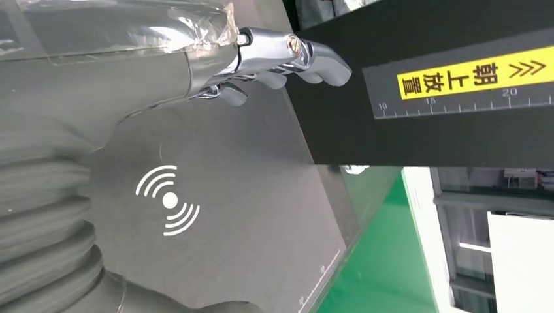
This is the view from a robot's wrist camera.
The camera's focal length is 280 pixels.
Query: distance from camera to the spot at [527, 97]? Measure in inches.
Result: roughly 7.1in
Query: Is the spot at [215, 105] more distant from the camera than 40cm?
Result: no
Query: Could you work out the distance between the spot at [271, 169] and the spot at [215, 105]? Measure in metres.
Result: roughly 0.089m
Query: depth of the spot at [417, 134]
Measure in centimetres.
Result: roughly 23.9cm
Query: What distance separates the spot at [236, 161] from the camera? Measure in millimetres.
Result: roughly 258mm
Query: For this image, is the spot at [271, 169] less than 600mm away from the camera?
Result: yes
